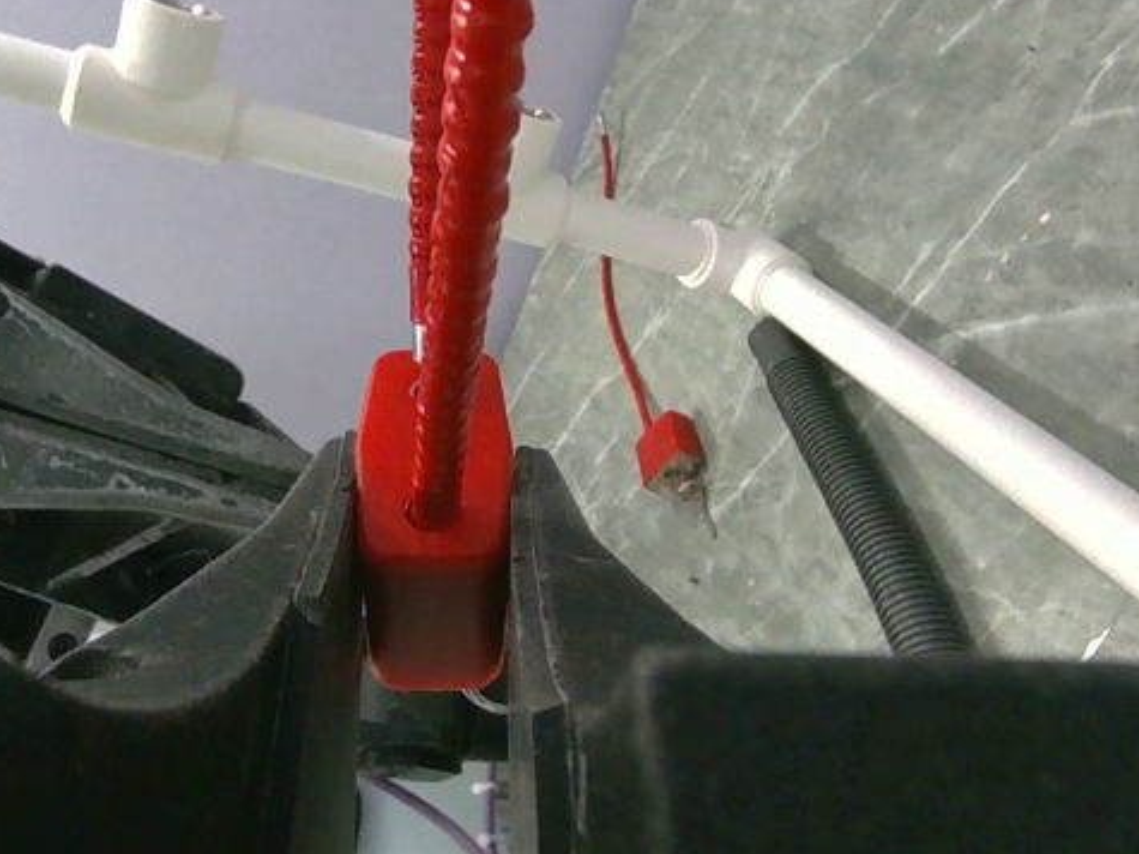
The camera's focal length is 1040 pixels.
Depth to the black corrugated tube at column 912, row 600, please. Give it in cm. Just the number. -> 37.5
